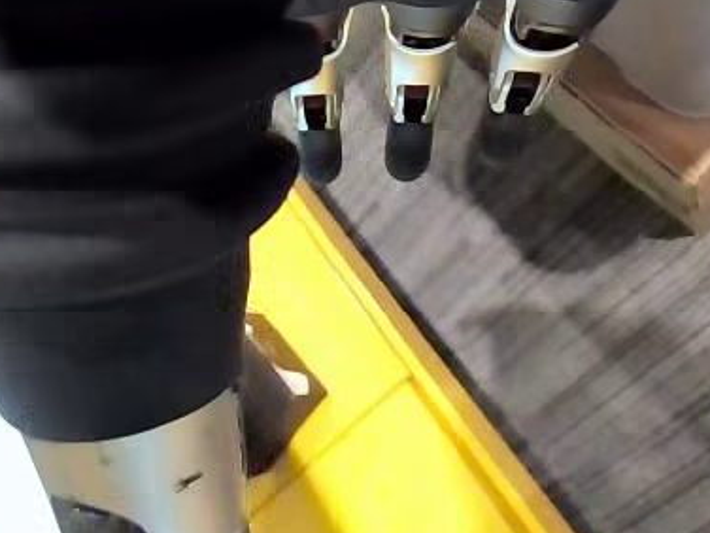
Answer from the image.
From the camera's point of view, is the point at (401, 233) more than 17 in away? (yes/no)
Yes
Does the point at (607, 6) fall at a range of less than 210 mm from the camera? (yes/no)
Yes
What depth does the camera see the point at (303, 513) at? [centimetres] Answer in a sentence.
The camera sees the point at (303, 513) at a depth of 48.5 cm.
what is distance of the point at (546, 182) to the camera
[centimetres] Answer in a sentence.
Along the camera's viewing axis, the point at (546, 182) is 64.7 cm out.
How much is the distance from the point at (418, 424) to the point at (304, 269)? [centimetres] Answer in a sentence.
In the real scene, the point at (418, 424) and the point at (304, 269) are separated by 17.4 cm, point to point.
